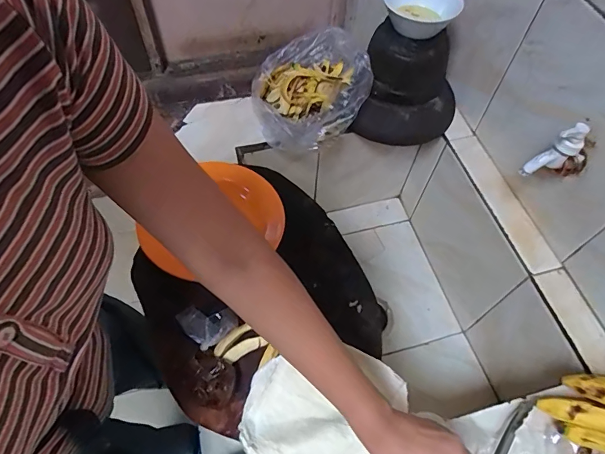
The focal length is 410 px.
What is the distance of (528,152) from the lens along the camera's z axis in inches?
27.10

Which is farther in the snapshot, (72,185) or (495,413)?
(495,413)

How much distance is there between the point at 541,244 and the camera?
0.685 m

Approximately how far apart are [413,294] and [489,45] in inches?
20.47

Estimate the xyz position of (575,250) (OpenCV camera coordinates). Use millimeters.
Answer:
(420, 37, 637)

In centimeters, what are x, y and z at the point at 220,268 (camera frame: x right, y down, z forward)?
(-7.3, 3.7, 36.6)

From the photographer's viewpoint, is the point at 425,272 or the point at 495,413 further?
the point at 425,272

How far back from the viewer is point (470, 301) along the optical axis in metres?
0.836

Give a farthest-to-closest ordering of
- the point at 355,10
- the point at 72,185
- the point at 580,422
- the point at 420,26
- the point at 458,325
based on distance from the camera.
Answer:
1. the point at 355,10
2. the point at 458,325
3. the point at 420,26
4. the point at 580,422
5. the point at 72,185

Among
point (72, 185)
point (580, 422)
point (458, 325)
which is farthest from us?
point (458, 325)

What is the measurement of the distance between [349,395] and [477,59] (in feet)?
2.067

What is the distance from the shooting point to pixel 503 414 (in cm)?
53.8

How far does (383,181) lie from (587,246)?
480 mm

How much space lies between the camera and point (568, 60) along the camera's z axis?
57.2 centimetres

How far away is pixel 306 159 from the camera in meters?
0.844

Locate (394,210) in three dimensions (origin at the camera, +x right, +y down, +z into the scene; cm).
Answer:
(22.8, -4.0, 102.5)

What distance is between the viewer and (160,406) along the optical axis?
1.175 meters

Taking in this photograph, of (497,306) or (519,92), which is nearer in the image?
(519,92)

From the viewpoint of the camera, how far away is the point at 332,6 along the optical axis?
1.193 metres

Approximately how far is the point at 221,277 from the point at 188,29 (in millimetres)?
989

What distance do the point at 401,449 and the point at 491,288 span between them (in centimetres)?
44.6

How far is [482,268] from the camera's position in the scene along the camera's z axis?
0.784 m

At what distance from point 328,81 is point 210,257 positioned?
0.501m
